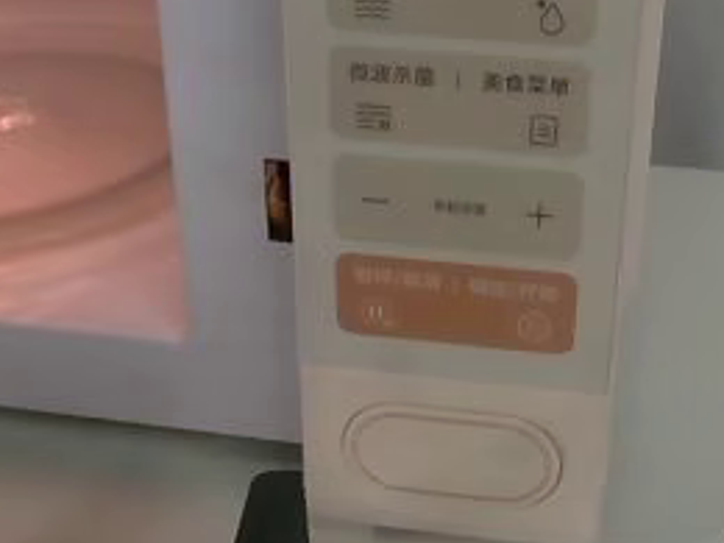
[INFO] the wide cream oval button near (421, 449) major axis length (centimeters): 5.8
